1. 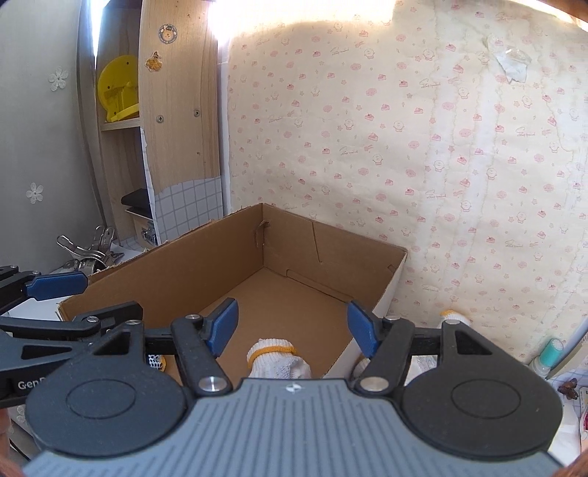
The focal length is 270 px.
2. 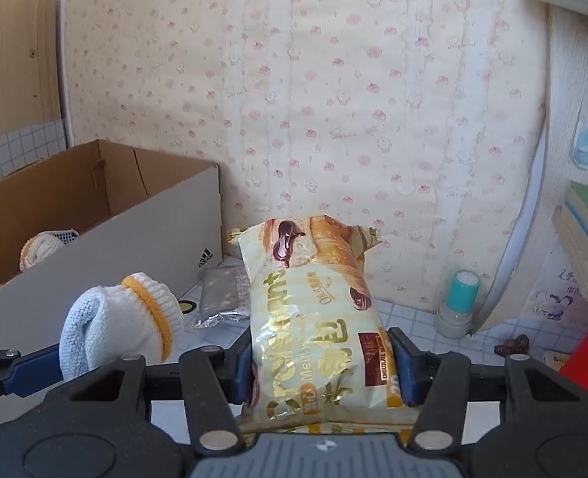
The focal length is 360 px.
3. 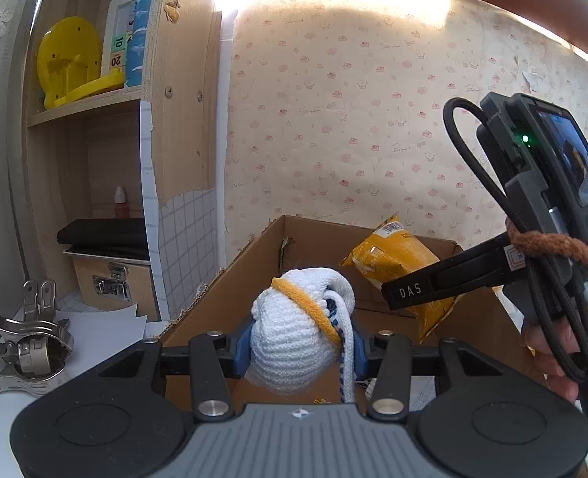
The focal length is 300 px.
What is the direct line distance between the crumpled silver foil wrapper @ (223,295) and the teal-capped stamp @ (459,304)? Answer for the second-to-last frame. The distance is about 0.215 m.
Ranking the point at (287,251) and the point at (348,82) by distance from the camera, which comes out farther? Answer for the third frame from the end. It would be the point at (287,251).
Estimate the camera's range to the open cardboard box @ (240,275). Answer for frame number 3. Roughly 0.240 m from the viewpoint.
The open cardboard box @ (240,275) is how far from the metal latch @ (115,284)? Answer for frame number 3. Close to 0.186 m.
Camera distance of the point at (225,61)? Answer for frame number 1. Its depth is about 0.338 m.
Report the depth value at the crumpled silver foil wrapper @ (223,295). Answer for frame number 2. That's 0.332 m.
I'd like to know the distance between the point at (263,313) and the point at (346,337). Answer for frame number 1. About 0.119 m apart.
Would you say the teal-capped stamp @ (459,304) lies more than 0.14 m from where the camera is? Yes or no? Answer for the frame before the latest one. Yes
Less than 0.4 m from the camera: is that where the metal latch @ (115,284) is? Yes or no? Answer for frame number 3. Yes
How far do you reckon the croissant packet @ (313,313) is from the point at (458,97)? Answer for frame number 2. About 0.218 m apart.
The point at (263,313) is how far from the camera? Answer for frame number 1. 0.373 m or so.
